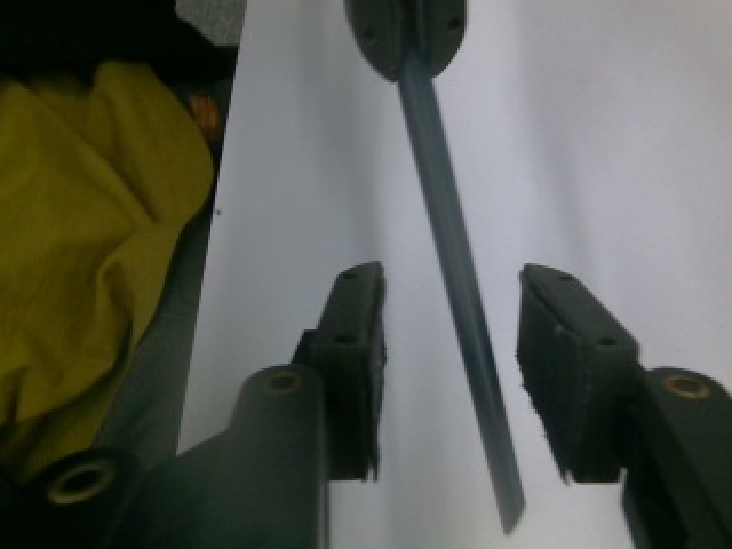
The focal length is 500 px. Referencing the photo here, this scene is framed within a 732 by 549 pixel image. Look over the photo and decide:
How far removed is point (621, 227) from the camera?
7.25 inches

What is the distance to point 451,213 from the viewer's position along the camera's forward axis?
0.107 meters

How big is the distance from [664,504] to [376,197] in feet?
0.518

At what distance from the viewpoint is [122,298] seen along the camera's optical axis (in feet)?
0.872

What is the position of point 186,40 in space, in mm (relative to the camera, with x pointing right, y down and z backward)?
(-128, -168, -367)

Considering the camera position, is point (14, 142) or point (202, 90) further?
point (202, 90)

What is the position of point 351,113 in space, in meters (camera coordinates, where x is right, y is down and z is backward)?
(-0.006, -0.068, -0.211)

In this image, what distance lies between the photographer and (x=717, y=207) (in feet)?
0.594

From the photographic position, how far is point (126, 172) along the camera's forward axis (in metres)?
0.290

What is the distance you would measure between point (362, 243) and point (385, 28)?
0.098 meters

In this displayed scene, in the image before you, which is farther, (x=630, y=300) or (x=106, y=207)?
(x=106, y=207)

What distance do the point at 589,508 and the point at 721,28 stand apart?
204mm

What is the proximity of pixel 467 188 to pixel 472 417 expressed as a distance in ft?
0.289

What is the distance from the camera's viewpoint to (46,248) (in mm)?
255

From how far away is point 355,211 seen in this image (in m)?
0.200

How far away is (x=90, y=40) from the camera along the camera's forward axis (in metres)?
0.310
